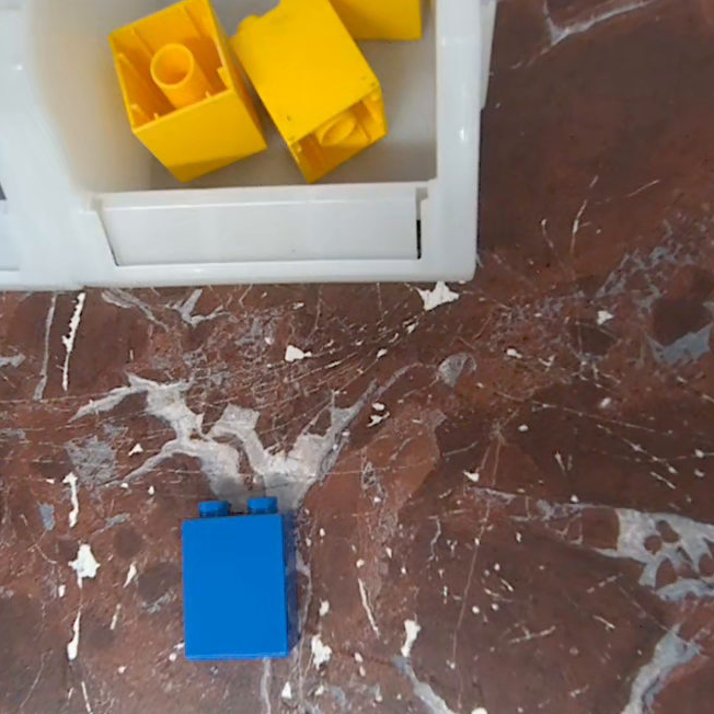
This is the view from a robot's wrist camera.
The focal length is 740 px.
[request] Determine whether the loose blue lego is narrower than 2 inches.
(A) Yes
(B) No
[reply] (A)
[request] Depth of the loose blue lego from the viewer?
(A) 4.4 inches
(B) 33.8 inches
(C) 17.1 inches
(D) 8.7 inches
[reply] (D)
